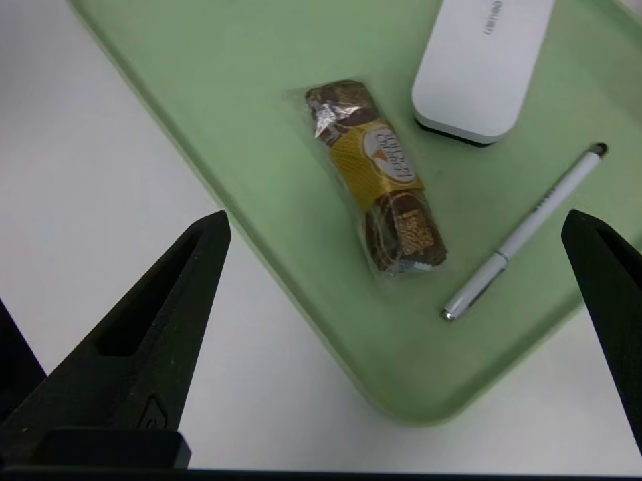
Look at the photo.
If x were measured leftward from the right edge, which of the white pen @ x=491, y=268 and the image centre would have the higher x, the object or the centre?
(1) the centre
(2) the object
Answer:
1
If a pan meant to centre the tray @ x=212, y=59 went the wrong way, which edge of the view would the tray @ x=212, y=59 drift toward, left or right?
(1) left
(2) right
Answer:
1
